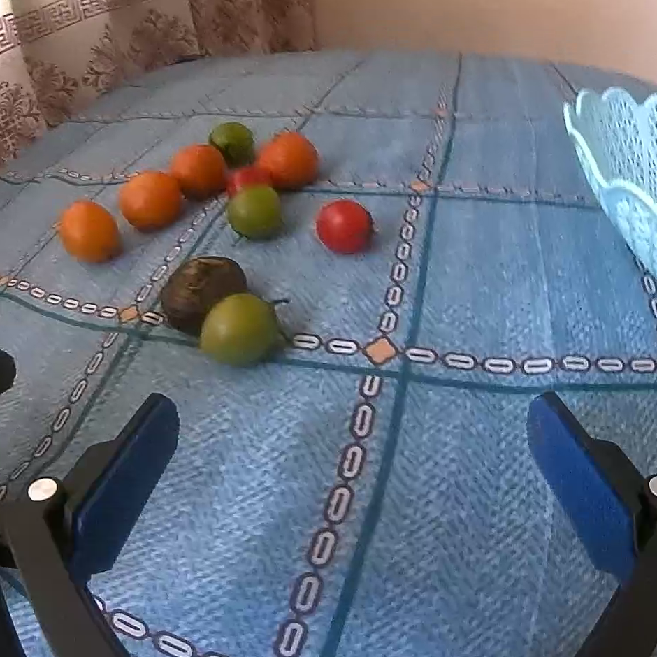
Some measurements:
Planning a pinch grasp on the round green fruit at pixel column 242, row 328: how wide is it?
Just about 29 mm.
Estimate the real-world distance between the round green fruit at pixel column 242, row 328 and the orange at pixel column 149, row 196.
About 134 mm, straight-line.
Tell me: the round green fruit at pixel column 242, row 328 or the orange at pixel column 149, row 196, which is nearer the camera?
The closer one is the round green fruit.
